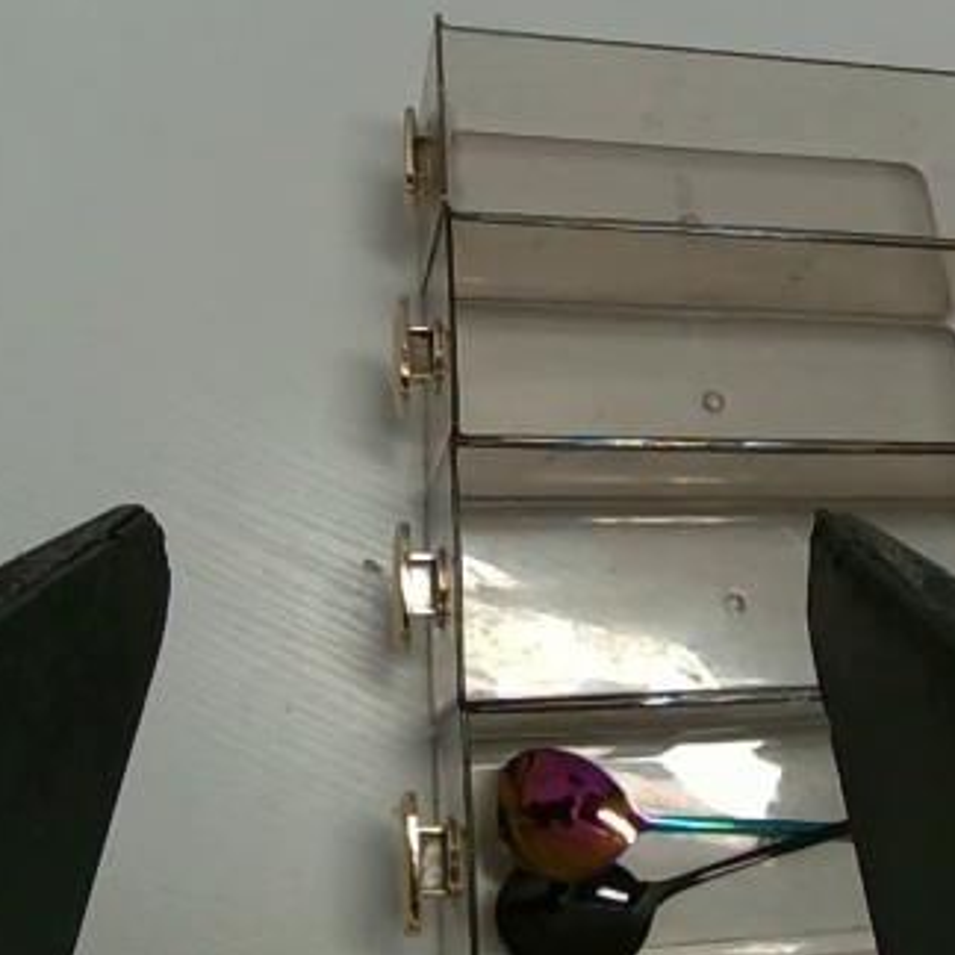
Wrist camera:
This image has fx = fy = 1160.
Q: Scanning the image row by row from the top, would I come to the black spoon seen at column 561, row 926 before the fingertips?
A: no
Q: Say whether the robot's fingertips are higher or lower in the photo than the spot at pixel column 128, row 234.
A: lower
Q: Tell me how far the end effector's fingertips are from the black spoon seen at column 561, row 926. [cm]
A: 23.2 cm
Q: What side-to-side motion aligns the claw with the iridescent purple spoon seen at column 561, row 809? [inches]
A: right 0.7 in
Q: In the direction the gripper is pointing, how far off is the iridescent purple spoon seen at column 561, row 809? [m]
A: 0.045 m
